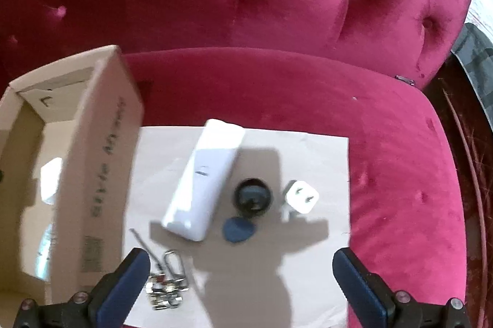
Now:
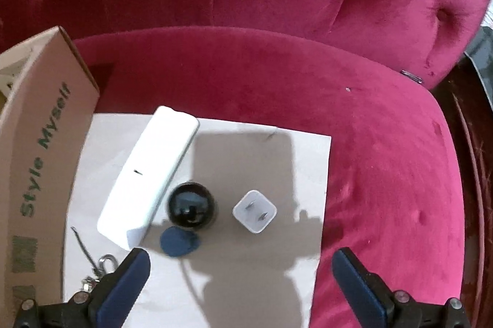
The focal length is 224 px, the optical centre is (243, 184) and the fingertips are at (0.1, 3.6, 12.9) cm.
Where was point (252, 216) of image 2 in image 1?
[301, 200]
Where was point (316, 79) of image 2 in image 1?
[331, 91]
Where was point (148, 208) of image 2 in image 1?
[213, 203]
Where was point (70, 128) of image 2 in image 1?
[125, 139]
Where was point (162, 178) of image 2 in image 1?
[222, 177]
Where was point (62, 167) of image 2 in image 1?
[121, 173]
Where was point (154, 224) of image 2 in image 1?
[217, 217]
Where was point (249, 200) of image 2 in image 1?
[297, 188]
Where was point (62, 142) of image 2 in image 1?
[121, 151]
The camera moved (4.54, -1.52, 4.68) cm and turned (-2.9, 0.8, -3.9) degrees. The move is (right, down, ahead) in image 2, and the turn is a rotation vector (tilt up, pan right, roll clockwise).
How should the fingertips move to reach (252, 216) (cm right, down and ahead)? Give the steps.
In image 1: (301, 200)
Lens distortion: small
Corrected for the turn = (301, 200) rotated by (2.9, -0.8, 3.9) degrees = (297, 192)
Shift in x = 297 - 252 = 45 px
Pixels from centre = 297 - 243 = 54 px
Depth = (focal length * move right - pixels from centre * move ahead) / shift = (224 * 4.54 - 54 * 4.68) / 45 = (1016.96 - 252.72) / 45 = 764.24 / 45 = 17.0 cm
Right of the camera = (x - centre x) * depth / focal length = (252 - 243) * 17.0 / 224 = 0.7 cm
Down from the camera = (y - centre y) * depth / focal length = (216 - 184) * 17.0 / 224 = 2.4 cm
From the fingertips = (right, down, depth) - fingertips = (0.7, 2.4, 17.0) - (0.1, 3.6, 12.9) = (0.6, -1.2, 4.1) cm
Between the fingers? no
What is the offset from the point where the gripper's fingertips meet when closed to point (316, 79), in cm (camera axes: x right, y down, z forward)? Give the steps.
In image 1: (331, 91)
Lens distortion: too large to triangulate
Depth by eye ~ 24.2 cm
Right of the camera ~ 9.1 cm
Down from the camera ~ -13.0 cm
From the fingertips = (right, down, depth) - fingertips = (9.1, -13.0, 24.2) - (0.1, 3.6, 12.9) = (9.0, -16.6, 11.3) cm
Between the fingers? no
